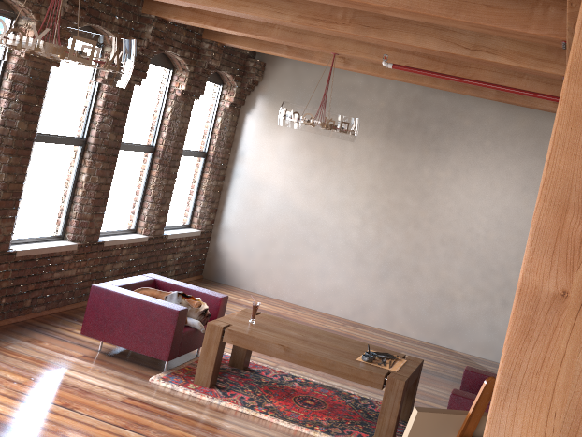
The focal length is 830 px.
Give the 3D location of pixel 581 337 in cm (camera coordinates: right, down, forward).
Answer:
(58, 24, 166)

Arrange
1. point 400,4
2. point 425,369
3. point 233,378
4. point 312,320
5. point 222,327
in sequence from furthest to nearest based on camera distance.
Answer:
point 312,320, point 425,369, point 233,378, point 222,327, point 400,4

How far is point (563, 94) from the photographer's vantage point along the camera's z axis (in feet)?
5.41

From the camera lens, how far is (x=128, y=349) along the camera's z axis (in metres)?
7.38

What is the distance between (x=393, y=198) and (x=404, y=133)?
2.90ft

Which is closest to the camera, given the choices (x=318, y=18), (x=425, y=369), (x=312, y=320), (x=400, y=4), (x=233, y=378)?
(x=400, y=4)

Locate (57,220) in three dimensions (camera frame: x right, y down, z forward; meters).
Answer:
(-2.31, 0.00, 8.52)

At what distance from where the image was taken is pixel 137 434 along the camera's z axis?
6.03m

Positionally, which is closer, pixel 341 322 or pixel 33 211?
pixel 33 211

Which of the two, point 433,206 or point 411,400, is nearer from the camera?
point 411,400

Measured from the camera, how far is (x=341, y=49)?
25.7 ft

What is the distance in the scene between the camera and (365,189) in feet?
36.4

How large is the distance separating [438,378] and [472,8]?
5534mm

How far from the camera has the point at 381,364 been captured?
706 cm

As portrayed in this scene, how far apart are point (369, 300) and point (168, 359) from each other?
436cm

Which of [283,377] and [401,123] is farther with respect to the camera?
[401,123]

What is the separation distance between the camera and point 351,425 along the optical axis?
7073 millimetres

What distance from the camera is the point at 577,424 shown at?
5.46ft

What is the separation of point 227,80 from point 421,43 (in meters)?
5.37

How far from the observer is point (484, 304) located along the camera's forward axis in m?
10.6

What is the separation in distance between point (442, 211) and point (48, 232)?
4.94m

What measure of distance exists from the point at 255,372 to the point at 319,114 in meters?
2.48

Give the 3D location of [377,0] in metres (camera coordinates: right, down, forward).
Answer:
(0.50, -1.27, 4.73)
